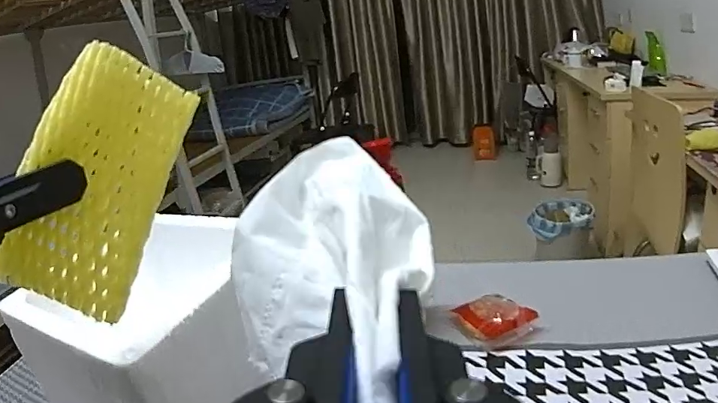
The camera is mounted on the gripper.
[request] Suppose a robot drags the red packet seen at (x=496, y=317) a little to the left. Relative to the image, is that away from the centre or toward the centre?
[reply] Toward the centre
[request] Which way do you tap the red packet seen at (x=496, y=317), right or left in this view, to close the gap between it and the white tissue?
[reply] Left
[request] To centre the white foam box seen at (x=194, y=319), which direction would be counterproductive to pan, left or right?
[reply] Right
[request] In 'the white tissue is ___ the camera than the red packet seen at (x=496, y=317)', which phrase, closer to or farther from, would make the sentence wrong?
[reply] Farther from
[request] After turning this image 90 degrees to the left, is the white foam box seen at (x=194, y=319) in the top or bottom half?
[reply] Bottom
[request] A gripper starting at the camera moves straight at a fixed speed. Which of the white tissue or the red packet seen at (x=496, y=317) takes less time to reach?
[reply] The white tissue
